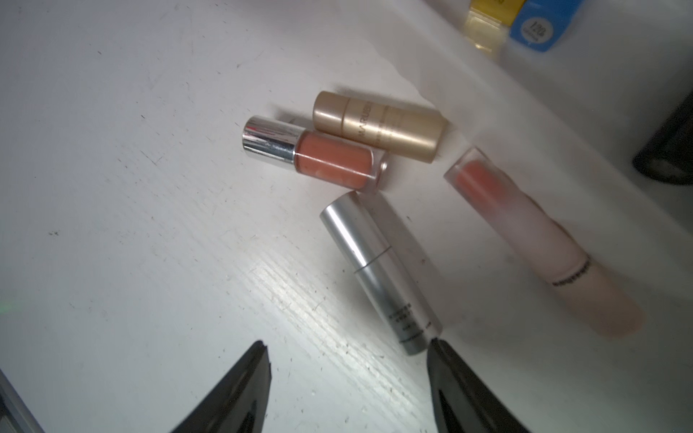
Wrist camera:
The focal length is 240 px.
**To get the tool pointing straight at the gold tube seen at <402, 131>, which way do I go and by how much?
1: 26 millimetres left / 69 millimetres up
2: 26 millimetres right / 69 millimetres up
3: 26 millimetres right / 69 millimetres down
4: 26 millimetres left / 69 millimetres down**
2

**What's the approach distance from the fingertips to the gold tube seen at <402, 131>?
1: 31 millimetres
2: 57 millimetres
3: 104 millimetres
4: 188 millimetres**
2

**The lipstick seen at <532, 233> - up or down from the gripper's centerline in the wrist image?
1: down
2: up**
2

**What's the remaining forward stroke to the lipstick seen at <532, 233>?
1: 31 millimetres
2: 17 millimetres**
1

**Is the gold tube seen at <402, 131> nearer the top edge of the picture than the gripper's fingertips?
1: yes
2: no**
1

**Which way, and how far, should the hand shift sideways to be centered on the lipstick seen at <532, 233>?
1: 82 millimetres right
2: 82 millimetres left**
1

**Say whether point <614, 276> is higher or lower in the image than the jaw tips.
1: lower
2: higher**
2

